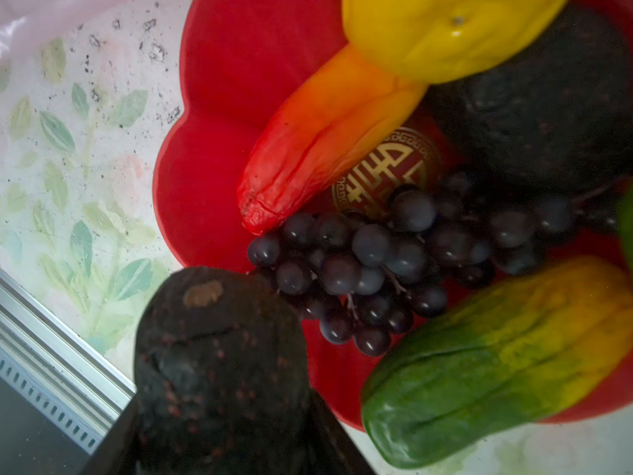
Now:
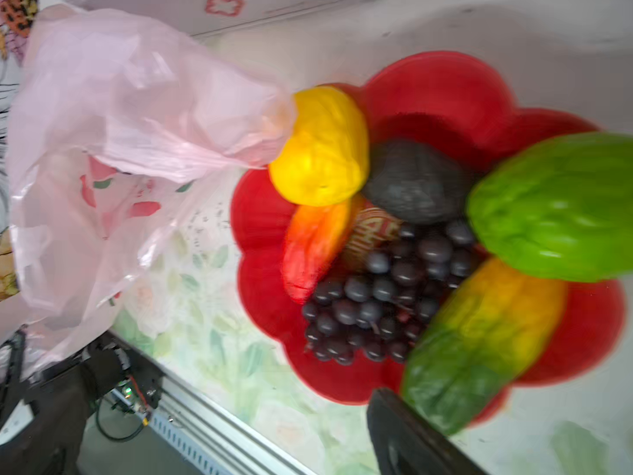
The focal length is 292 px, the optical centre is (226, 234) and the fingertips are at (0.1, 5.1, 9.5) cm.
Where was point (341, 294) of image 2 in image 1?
[342, 244]
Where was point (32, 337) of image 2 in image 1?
out of view
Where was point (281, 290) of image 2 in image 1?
[230, 201]
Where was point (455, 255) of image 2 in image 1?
[526, 245]
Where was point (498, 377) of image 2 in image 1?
[520, 422]
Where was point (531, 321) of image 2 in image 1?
[595, 367]
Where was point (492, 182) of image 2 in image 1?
out of view
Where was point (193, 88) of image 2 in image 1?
out of view
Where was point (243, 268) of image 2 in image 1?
[177, 141]
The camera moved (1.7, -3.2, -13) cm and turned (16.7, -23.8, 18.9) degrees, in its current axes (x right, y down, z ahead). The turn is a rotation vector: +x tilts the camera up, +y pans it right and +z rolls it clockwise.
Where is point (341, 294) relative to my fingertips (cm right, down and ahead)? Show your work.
In image 1: (342, 244)
Lens distortion: small
Without the rotation = (342, 244) rotated by (-16.7, 23.8, -18.9) degrees = (543, 271)
Parallax in x = 543 - 341 = 202 px
Pixels from centre = 543 - 226 = 317 px
Depth = (focal length * move right - pixels from centre * move ahead) / parallax = (292 * 1.7 - 317 * (-13)) / 202 = (496.4 - (-4121)) / 202 = 4617.4 / 202 = 22.9 cm
Right of the camera ≈ 9.0 cm
Down from the camera ≈ 4.4 cm
From the fingertips = (right, down, depth) - fingertips = (9.0, 4.4, 22.9) - (0.1, 5.1, 9.5) = (8.9, -0.7, 13.4) cm
Between the fingers? no
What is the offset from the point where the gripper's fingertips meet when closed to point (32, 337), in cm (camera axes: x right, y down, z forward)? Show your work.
In image 1: out of view, so can't triangulate
Depth ≈ 27.9 cm
Right of the camera ≈ -18.6 cm
Down from the camera ≈ 9.2 cm
From the fingertips = (right, down, depth) - fingertips = (-18.6, 9.2, 27.9) - (0.1, 5.1, 9.5) = (-18.7, 4.1, 18.4) cm
Between the fingers? no
